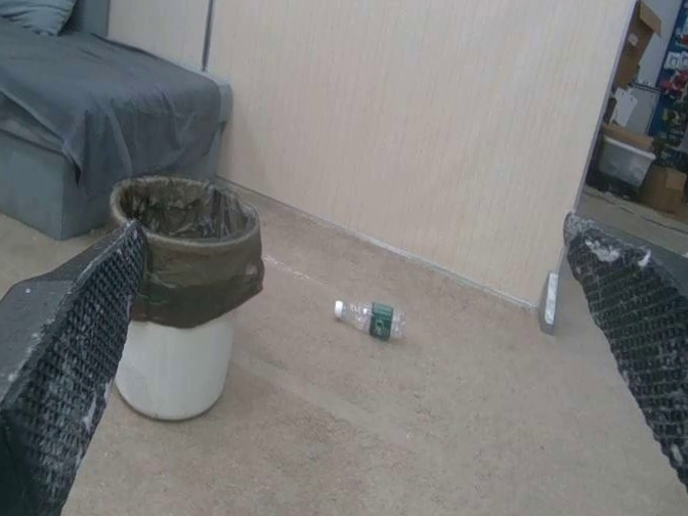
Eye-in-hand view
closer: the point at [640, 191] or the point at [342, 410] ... The point at [342, 410]
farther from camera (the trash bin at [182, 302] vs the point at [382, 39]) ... The point at [382, 39]
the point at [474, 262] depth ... 1.75m
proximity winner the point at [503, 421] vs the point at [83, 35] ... The point at [503, 421]
